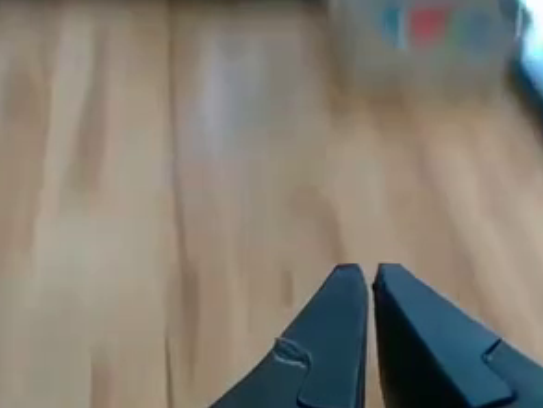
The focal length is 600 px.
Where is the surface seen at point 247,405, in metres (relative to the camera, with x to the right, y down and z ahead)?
(-0.002, 0.020, 0.061)

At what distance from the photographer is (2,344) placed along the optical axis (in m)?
0.38

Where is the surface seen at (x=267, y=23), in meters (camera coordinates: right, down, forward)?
(-0.003, -0.193, 0.642)

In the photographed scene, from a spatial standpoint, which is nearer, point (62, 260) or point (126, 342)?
point (126, 342)

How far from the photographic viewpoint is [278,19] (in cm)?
65.0

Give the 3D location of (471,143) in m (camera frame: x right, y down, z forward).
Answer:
(0.188, -0.057, 0.550)

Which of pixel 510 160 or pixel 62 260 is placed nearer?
pixel 62 260

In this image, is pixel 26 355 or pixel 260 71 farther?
pixel 260 71

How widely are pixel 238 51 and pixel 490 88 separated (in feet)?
0.86

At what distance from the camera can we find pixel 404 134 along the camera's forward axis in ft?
1.80

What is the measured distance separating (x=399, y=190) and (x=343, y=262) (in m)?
0.09

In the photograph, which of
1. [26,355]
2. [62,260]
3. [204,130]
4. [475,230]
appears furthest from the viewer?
[204,130]

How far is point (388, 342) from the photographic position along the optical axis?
91mm

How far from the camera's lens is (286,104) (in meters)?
0.56

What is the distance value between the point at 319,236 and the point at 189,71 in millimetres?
220

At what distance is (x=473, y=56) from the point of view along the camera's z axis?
57.5cm

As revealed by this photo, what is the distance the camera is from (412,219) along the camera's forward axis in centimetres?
48.1

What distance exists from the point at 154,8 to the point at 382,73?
24.9cm

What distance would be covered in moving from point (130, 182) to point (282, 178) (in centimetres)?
12.0

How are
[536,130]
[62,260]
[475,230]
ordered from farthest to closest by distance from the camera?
[536,130] > [475,230] > [62,260]

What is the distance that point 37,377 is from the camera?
37.0 centimetres

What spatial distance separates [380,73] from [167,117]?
208 millimetres

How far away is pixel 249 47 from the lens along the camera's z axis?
0.61m
